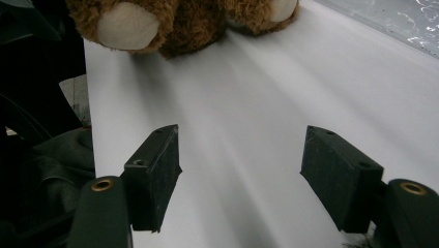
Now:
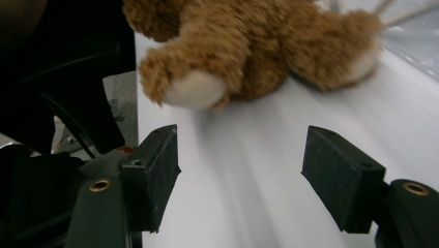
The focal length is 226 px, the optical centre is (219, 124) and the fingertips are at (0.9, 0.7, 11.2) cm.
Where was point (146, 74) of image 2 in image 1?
[75, 7]
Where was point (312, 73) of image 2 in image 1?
[239, 13]
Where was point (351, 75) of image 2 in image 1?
[275, 14]
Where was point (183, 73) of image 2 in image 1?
[111, 4]
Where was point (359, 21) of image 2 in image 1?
out of view
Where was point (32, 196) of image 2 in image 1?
out of view
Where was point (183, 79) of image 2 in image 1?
[112, 10]
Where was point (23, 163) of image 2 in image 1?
out of view
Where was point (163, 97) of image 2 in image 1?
[94, 30]
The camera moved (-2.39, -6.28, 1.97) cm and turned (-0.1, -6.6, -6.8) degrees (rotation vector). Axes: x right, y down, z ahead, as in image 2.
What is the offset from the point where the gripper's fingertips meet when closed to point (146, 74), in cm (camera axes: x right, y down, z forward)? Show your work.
In image 1: (75, 7)
Lens distortion: small
Corrected for the turn = (75, 7) rotated by (0.1, 6.6, 6.8) degrees = (123, 0)
Disparity in y = 0 - 74 = -74 px
Pixels from centre = 0 - 124 = -124 px
Depth = (focal length * move down - pixels from centre * move ahead) / disparity = (226 * (-6.28) - (-124) * 1.97) / (-74) = (-1419.28 - (-244.28)) / (-74) = -1175 / (-74) = 15.9 cm
Right of the camera = (x - centre x) * depth / focal length = (146 - 219) * 15.9 / 226 = -5.1 cm
Down from the camera = (y - centre y) * depth / focal length = (74 - 124) * 15.9 / 226 = -3.5 cm
From the fingertips = (right, down, depth) - fingertips = (-5.1, -3.5, 15.9) - (0.9, 0.7, 11.2) = (-6.0, -4.2, 4.7) cm
Between the fingers? no
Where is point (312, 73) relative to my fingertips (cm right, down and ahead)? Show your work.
In image 1: (239, 13)
Lens distortion: small
Corrected for the turn = (239, 13) rotated by (0.1, 6.6, 6.8) degrees = (279, 15)
Disparity in y = 15 - 73 = -58 px
Pixels from centre = 15 - 124 = -109 px
Depth = (focal length * move down - pixels from centre * move ahead) / disparity = (226 * (-6.28) - (-109) * 1.97) / (-58) = (-1419.28 - (-214.73)) / (-58) = -1204.55 / (-58) = 20.8 cm
Right of the camera = (x - centre x) * depth / focal length = (312 - 219) * 20.8 / 226 = 8.6 cm
Down from the camera = (y - centre y) * depth / focal length = (73 - 124) * 20.8 / 226 = -4.7 cm
From the fingertips = (right, down, depth) - fingertips = (8.6, -4.7, 20.8) - (0.9, 0.7, 11.2) = (7.7, -5.4, 9.6) cm
Between the fingers? no
